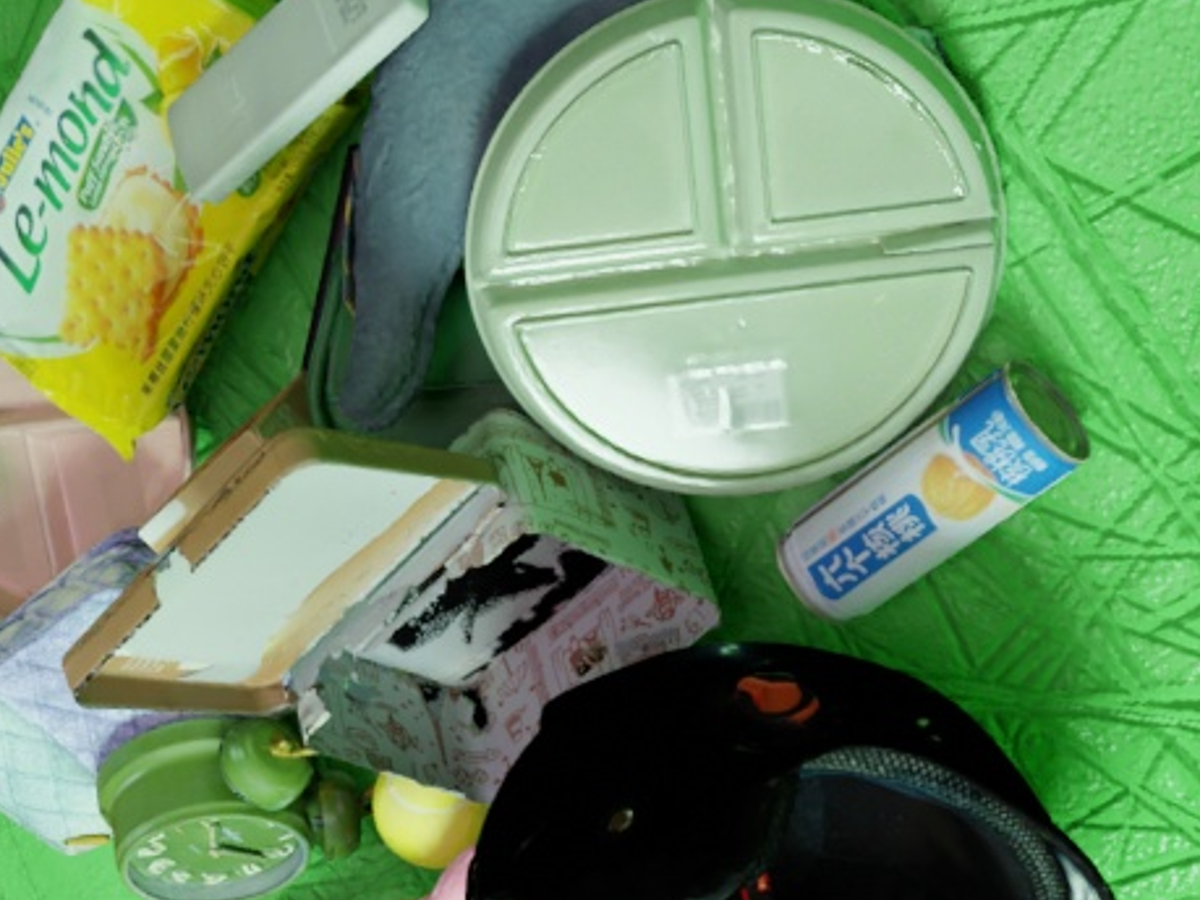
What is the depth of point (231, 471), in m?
1.159
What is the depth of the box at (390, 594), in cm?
107.8
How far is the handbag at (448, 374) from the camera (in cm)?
114.7
